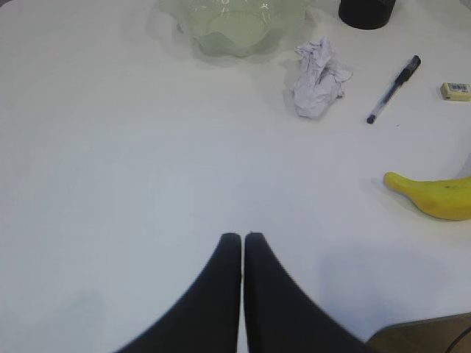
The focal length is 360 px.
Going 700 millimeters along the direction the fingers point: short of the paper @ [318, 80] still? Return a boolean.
false
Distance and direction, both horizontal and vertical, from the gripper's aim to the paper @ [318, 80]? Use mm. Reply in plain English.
Jog 100 millimeters right and 7 millimeters up.
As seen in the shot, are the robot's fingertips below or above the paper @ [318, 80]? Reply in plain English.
In the shot, the robot's fingertips are below the paper @ [318, 80].
